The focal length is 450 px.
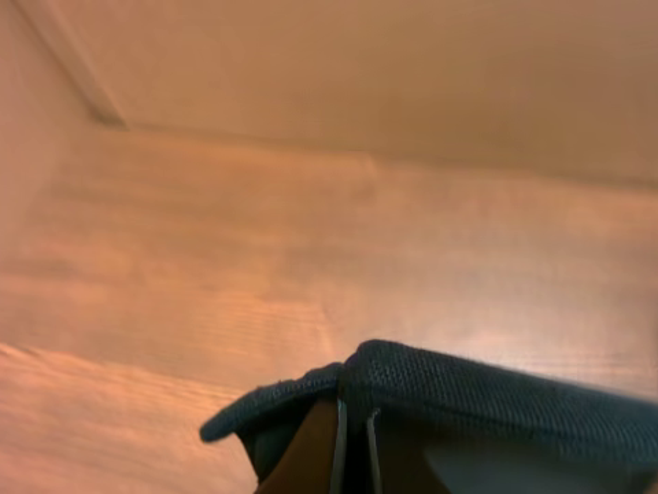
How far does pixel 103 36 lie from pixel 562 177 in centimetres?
65.3

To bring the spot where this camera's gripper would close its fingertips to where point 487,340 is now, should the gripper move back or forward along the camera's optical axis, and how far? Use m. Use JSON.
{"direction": "forward", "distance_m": 0.433}

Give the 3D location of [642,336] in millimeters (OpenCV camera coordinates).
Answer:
(380, 109, 510)

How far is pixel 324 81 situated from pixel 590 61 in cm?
30.6

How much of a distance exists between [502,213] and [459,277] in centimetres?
12.1

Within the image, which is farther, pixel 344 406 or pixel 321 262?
pixel 321 262

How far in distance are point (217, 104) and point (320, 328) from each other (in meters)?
0.36

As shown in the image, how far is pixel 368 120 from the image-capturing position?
2.014 ft

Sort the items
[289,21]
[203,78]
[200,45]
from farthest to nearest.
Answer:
[203,78] > [200,45] > [289,21]

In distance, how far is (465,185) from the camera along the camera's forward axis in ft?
2.09

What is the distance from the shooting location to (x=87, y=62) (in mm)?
637

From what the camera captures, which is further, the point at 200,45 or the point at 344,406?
the point at 200,45

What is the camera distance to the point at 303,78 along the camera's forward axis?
572mm

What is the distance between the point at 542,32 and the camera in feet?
1.44

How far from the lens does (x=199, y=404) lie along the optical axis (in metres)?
0.53

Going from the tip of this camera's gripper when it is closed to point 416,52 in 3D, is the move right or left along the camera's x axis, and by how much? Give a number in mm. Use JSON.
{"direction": "right", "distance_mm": 93}

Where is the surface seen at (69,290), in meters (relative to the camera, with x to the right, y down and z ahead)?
(-0.348, 0.058, 0.621)

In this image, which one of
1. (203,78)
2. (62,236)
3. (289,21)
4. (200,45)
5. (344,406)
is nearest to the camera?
(344,406)

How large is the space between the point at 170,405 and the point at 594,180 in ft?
2.11

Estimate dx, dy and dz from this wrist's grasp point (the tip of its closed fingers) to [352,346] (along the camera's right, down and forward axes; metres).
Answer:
(0.024, 0.087, 0.448)

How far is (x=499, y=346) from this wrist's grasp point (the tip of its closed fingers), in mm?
481

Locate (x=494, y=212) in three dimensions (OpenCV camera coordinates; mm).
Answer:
(233, -49, 612)

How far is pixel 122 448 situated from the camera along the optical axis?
1.697 ft

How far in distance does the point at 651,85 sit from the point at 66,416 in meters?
0.77

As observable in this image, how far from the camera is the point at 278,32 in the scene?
20.26 inches

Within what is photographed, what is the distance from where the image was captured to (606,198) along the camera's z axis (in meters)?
0.60
